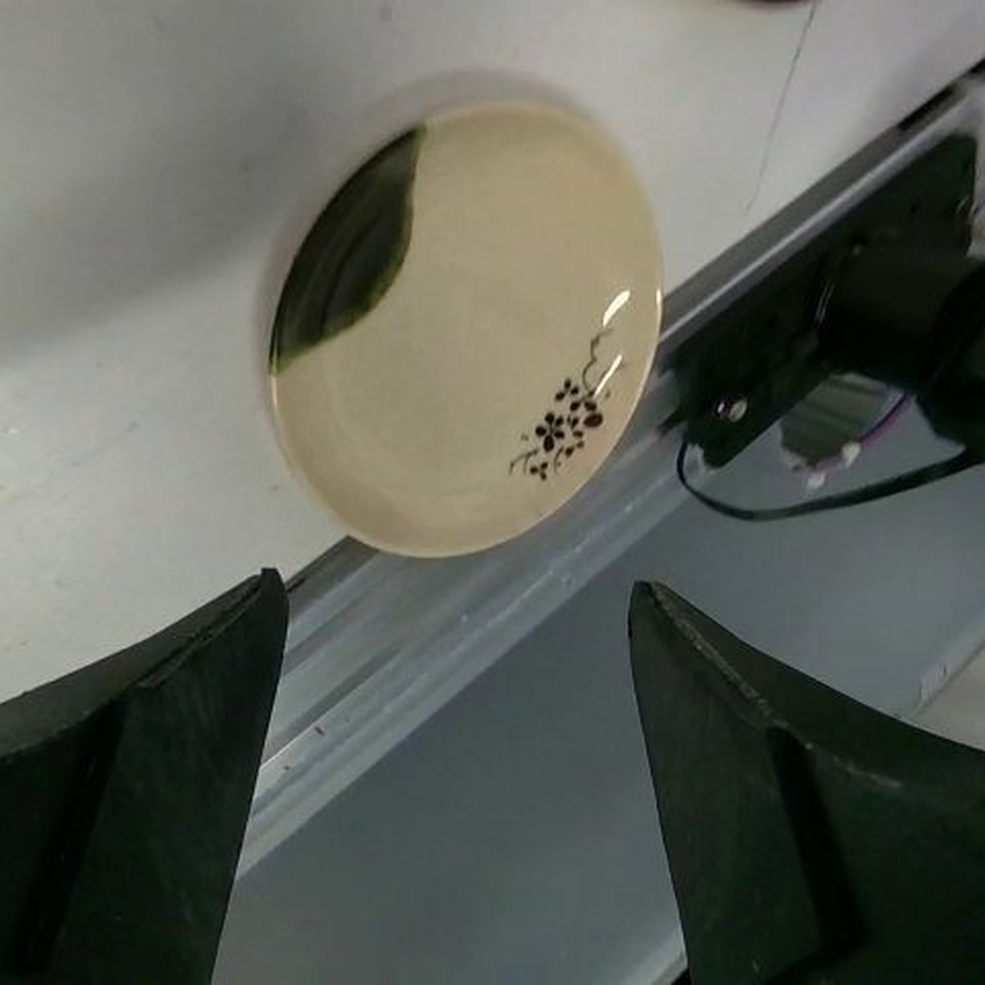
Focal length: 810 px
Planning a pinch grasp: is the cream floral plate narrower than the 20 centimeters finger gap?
Yes.
